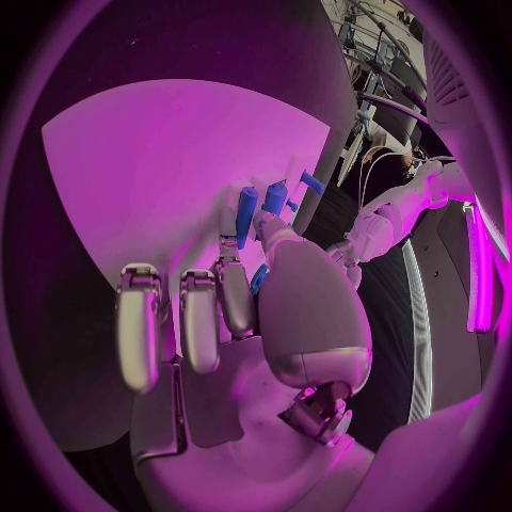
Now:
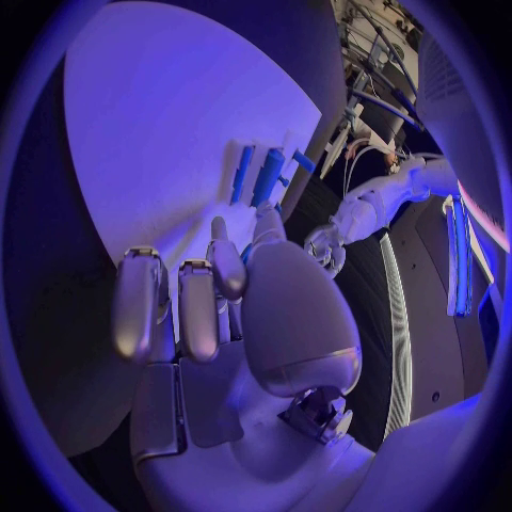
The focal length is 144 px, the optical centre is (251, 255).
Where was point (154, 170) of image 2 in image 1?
[155, 232]
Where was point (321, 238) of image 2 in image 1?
[336, 257]
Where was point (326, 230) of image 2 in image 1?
[341, 249]
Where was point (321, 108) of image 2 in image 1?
[329, 122]
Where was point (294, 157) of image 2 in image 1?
[302, 179]
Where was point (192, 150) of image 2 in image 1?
[189, 207]
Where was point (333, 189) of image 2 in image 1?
[352, 196]
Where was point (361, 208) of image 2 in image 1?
[376, 224]
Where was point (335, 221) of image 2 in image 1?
[350, 238]
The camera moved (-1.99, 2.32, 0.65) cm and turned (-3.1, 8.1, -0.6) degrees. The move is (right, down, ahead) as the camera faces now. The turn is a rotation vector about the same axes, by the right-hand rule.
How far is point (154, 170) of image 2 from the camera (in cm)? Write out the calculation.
Same point in image 1: (155, 232)
Lens distortion: too large to triangulate
Depth by eye ≈ 7.0 cm
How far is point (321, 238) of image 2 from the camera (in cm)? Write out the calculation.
Same point in image 1: (336, 257)
Lens distortion: too large to triangulate
Depth by eye ≈ 34.5 cm
